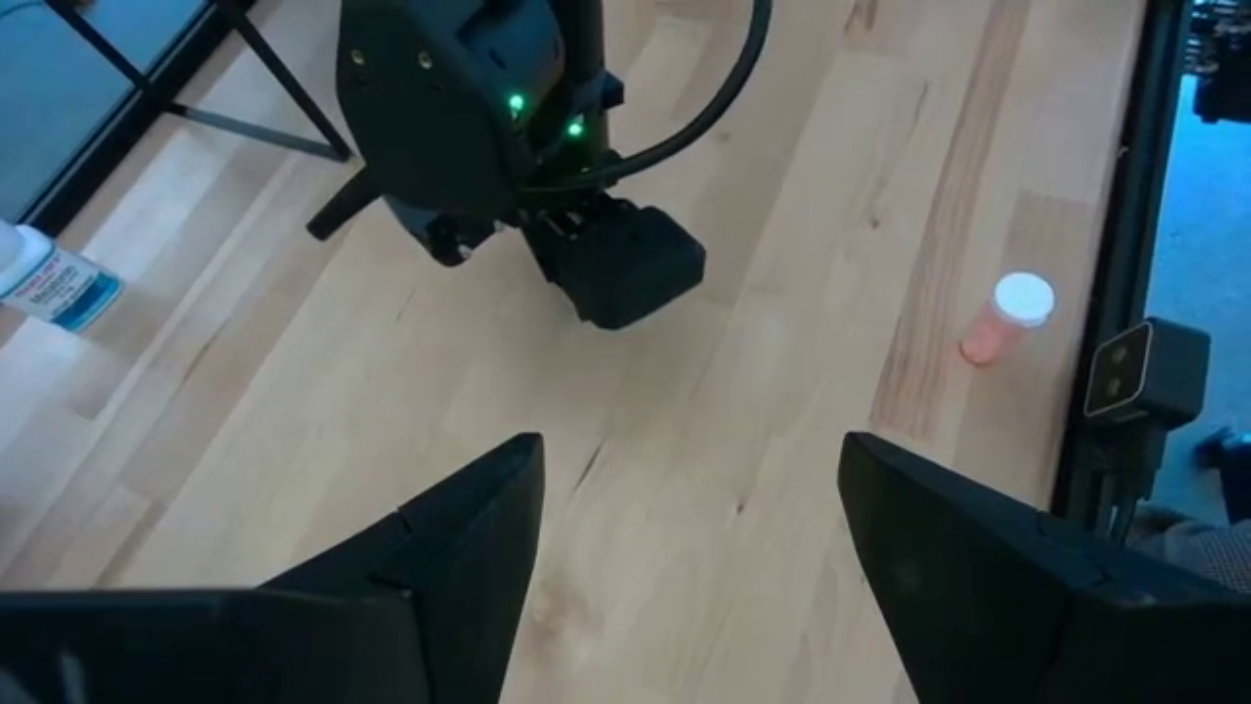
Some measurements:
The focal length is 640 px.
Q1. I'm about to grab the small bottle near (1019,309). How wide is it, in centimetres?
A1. Looks like 2.3cm.

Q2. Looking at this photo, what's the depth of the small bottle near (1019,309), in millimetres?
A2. 303mm or so.

